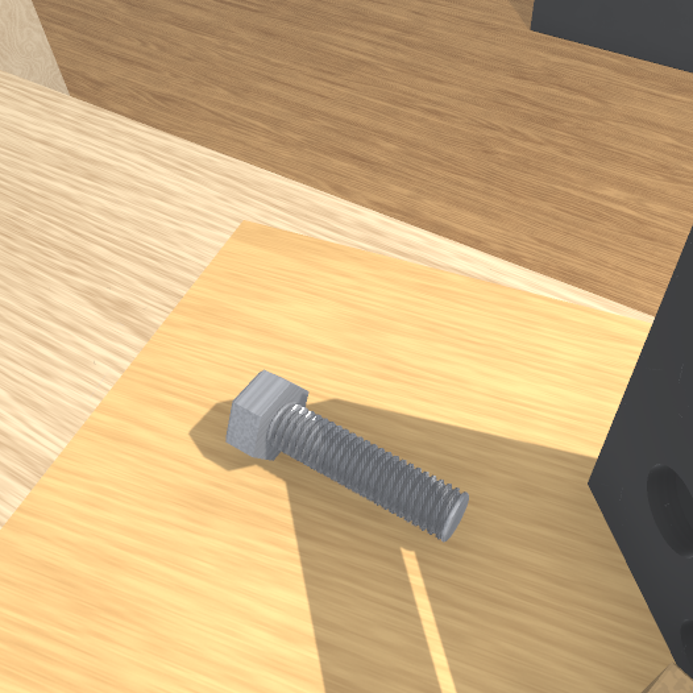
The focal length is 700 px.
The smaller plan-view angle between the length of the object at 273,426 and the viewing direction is 51 deg.
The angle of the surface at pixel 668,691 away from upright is 90 deg.
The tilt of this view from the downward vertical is 40 deg.
